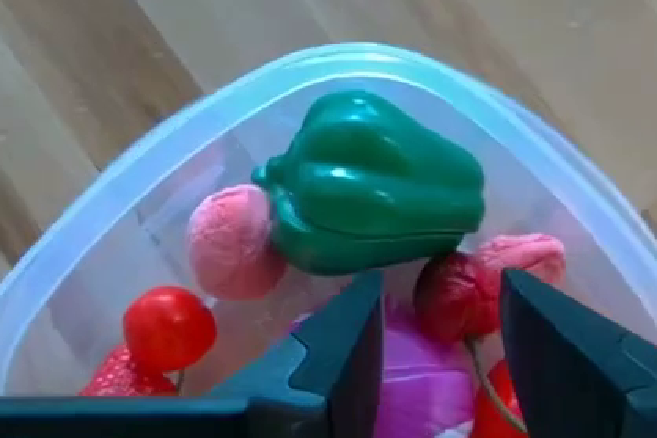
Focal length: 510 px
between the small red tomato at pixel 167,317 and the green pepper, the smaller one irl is the small red tomato.
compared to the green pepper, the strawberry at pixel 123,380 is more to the left in this shot.
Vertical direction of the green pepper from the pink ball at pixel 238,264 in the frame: up
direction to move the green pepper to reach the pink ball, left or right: left
